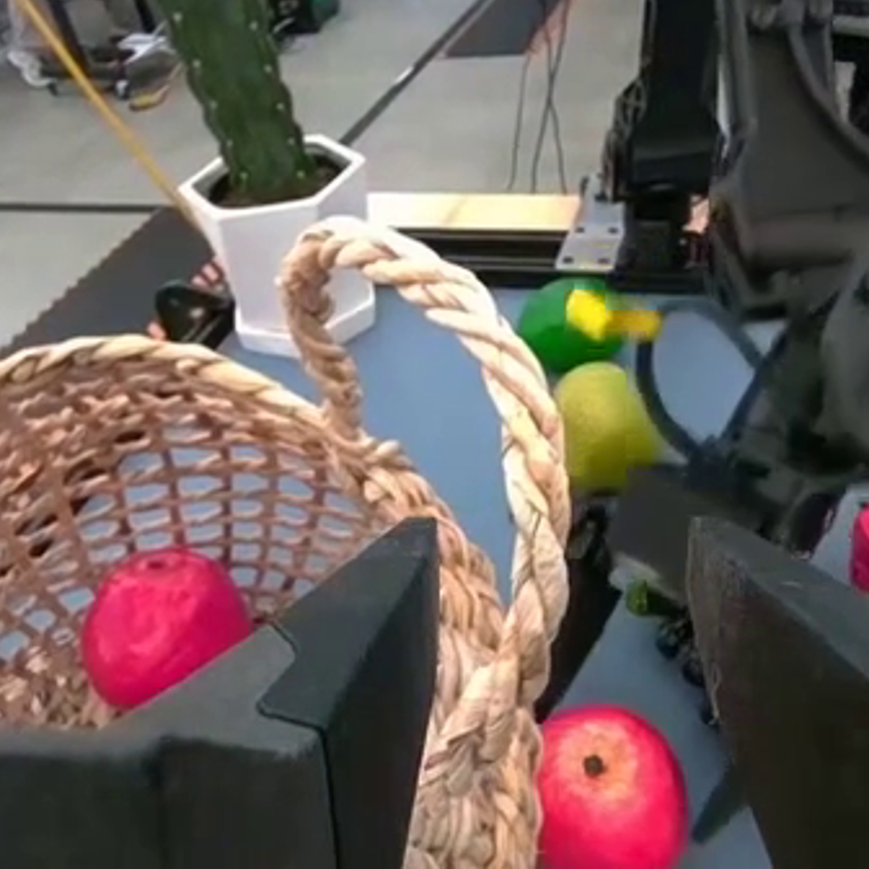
- Which way along the image's horizontal axis does the red apple at 611,774 need to go to meet the red fruit at 166,619? Reply with left or right.
- Left.
- Which way in the image, up or down, should the robot move the red apple at 611,774 to put it at the red fruit at 166,619?
- Up.
- Would the gripper's fingertips be past the red apple at 611,774 after a 30 cm push forward? (yes/no)
- Yes.
